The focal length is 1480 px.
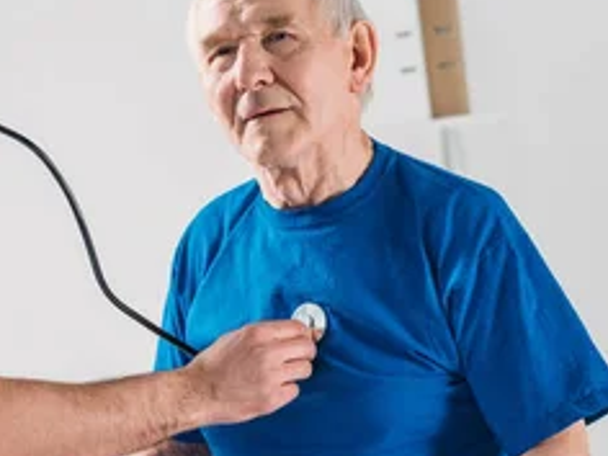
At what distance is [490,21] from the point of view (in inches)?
127

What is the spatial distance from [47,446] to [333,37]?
59 centimetres

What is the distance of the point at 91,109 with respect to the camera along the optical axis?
3.19m

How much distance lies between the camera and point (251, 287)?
160 cm

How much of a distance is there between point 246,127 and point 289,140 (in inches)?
2.1

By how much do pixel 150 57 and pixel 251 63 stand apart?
163 centimetres

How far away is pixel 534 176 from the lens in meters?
3.22

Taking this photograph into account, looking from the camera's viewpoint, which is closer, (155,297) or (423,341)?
(423,341)

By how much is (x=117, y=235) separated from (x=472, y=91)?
2.70ft

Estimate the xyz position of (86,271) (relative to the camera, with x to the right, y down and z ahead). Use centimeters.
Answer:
(-46, 9, 314)

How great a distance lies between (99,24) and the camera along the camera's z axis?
10.5 feet

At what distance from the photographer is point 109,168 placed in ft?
10.5

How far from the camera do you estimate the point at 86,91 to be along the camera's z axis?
3.19m

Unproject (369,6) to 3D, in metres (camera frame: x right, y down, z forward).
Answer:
(0.13, -0.45, 3.06)

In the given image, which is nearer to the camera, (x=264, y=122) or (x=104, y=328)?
(x=264, y=122)

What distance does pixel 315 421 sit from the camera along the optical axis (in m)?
1.51

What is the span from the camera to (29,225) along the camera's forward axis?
3.17m

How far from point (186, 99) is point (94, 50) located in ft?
0.74

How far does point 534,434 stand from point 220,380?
304 mm

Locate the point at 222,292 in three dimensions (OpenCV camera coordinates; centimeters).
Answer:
(-9, 7, 163)

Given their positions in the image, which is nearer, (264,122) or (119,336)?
(264,122)
